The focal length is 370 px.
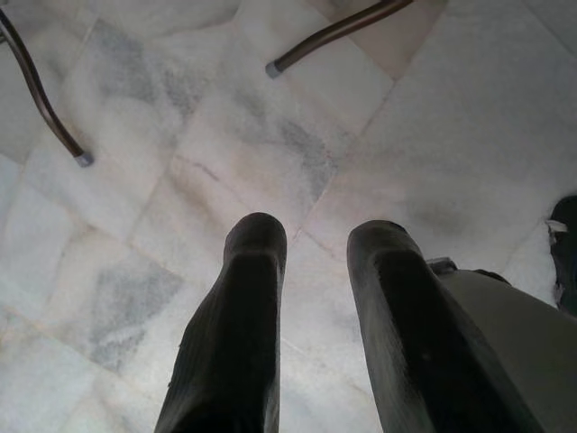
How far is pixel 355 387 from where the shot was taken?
64.2 centimetres

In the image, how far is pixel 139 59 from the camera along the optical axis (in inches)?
26.56

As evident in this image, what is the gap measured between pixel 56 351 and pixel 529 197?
3.006 feet

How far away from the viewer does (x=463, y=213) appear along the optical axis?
59.6 cm

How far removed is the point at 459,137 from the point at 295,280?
0.361 meters

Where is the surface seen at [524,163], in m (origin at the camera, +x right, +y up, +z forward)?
(0.371, 0.082, 0.579)

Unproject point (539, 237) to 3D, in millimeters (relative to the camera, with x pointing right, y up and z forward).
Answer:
(398, -36, 582)

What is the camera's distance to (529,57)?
22.51 inches

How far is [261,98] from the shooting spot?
0.639 metres

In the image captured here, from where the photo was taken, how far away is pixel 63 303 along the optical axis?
726 millimetres

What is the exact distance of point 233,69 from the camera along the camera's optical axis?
0.645 m

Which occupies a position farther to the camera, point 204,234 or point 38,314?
point 38,314

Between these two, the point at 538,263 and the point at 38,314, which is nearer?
the point at 538,263

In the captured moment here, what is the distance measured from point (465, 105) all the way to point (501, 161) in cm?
10.6

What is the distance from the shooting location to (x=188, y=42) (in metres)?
0.657

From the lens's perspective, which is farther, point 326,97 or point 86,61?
point 86,61

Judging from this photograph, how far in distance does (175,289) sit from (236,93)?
37.4 centimetres

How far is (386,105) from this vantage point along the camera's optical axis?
1.990ft

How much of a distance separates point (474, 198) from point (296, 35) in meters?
0.403

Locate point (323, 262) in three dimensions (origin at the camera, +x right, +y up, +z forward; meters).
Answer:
(0.057, -0.082, 0.638)

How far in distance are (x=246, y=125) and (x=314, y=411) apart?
20.59 inches
